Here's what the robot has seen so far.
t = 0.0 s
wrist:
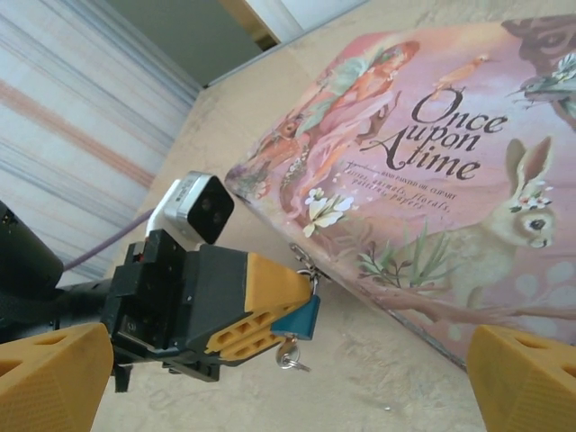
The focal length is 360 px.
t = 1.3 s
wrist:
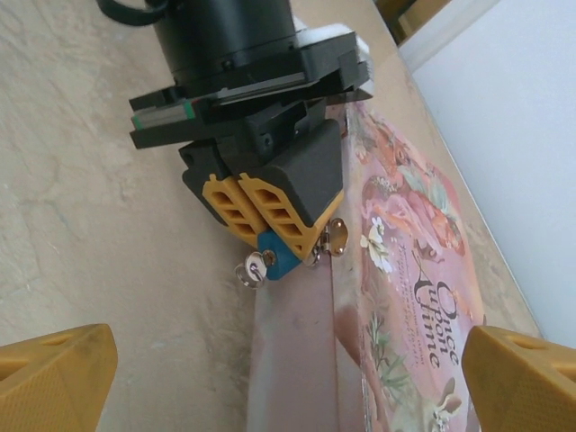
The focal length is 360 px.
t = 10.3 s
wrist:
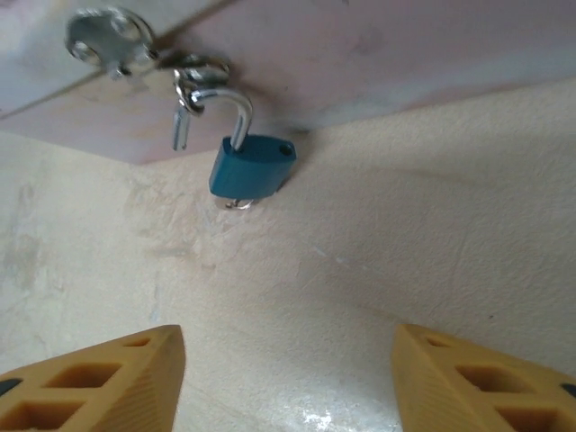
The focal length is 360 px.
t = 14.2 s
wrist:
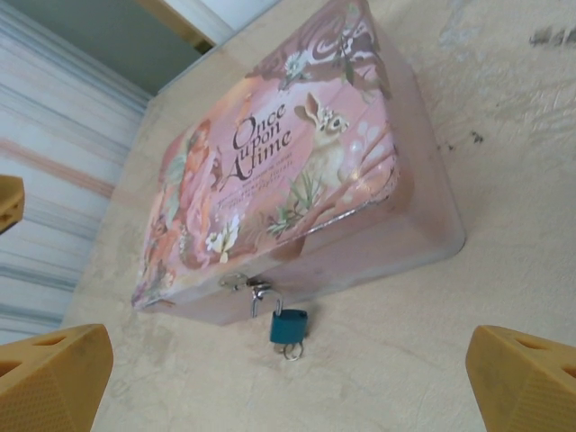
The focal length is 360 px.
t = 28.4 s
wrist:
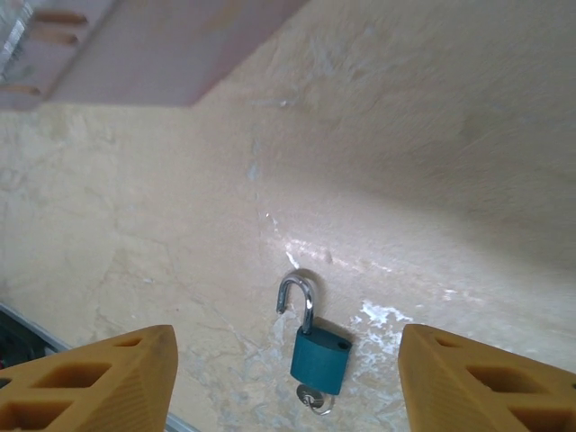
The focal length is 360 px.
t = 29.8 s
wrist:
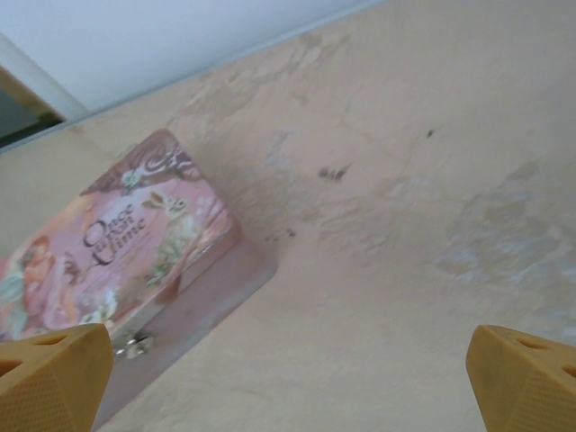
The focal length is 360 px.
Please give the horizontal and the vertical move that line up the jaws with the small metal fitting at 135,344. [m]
Left by 0.115 meters and down by 0.134 meters

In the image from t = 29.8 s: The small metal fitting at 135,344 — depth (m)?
About 0.265 meters

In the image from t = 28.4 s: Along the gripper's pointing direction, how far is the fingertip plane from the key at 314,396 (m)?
About 0.043 meters

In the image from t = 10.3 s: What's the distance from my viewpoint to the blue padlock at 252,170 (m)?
About 0.116 meters

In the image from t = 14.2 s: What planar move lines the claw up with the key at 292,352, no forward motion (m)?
Right by 0.003 meters and down by 0.139 meters

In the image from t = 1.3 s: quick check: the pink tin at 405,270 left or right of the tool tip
Right

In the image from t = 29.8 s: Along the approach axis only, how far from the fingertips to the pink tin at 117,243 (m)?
About 0.188 meters

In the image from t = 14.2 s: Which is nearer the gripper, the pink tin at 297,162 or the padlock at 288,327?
The pink tin

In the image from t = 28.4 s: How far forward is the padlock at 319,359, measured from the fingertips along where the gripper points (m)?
About 0.040 meters

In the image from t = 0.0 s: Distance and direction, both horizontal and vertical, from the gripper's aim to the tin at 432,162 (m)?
Right by 0.072 meters and up by 0.015 meters

